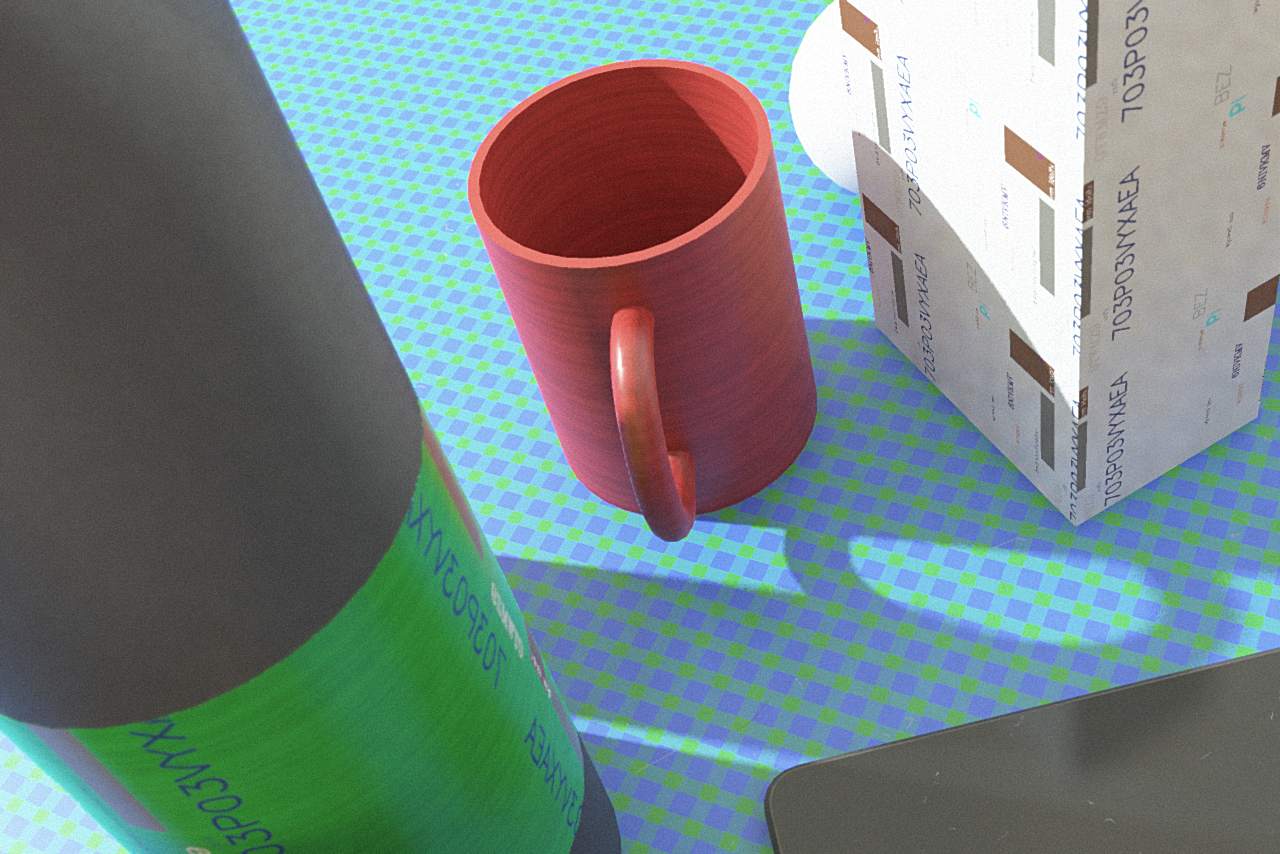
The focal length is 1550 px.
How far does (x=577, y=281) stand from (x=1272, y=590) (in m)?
0.18

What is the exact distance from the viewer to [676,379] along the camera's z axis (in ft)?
1.26

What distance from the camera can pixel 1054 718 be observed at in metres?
0.36

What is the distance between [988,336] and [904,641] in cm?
7.9

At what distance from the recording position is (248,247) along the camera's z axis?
19.5 cm

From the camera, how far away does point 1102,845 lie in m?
0.34

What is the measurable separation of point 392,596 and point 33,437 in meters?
0.07

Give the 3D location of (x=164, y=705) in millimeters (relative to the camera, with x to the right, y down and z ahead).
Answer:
(-69, 41, 225)

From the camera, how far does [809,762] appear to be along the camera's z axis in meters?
0.36

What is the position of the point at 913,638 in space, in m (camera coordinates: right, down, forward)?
(0.069, 0.053, 0.388)

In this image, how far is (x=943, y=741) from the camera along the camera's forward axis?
36.0 centimetres

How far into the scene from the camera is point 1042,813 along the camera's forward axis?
0.34 metres

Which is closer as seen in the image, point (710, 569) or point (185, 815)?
point (185, 815)

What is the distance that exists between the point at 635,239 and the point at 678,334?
7.9 cm

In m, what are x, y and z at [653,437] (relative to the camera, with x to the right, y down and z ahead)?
(0.003, 0.002, 0.352)

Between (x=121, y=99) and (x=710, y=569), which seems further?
(x=710, y=569)

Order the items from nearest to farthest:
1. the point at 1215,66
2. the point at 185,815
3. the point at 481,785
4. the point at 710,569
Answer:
the point at 185,815, the point at 481,785, the point at 1215,66, the point at 710,569

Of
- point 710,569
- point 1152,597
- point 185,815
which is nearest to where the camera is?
point 185,815

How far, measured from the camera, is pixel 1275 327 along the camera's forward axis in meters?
0.43

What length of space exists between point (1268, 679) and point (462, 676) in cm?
19.5

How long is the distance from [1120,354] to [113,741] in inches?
9.30

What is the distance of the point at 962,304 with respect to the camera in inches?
15.44

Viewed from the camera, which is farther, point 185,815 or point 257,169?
point 185,815
